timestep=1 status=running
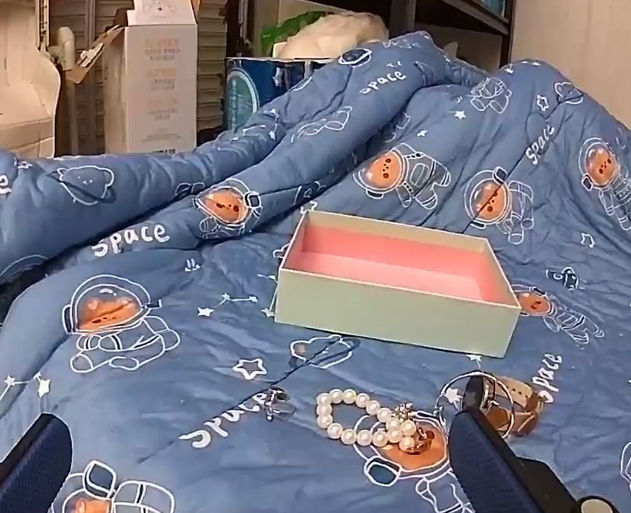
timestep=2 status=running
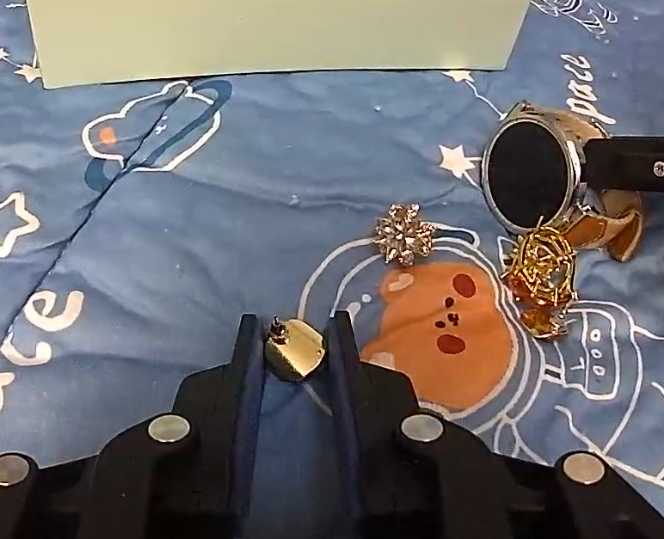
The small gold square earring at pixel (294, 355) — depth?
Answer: It's about 118 millimetres away.
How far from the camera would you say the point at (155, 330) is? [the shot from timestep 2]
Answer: About 120 millimetres.
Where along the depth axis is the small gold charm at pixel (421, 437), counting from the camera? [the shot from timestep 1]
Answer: Looks like 277 millimetres.
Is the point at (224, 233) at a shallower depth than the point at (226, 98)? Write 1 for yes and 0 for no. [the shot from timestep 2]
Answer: 1
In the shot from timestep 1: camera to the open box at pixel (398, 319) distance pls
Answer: 369 millimetres, roughly.
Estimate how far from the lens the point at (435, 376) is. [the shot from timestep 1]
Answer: About 342 millimetres from the camera.
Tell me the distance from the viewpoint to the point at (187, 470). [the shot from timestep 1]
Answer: Maybe 224 millimetres.
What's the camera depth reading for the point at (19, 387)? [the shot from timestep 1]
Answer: Roughly 272 millimetres.
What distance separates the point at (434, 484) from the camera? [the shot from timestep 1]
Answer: Roughly 242 millimetres from the viewpoint.
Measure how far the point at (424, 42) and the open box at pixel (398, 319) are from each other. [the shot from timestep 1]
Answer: The distance is about 583 millimetres.
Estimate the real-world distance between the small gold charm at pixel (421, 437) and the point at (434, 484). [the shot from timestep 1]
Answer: roughly 39 millimetres
